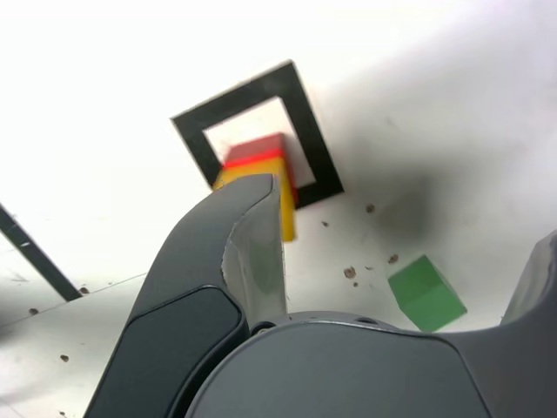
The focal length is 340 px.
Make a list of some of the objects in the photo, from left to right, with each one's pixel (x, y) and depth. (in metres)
- red block: [273, 145], 0.231 m
- yellow block: [276, 166], 0.208 m
- green block: [420, 292], 0.276 m

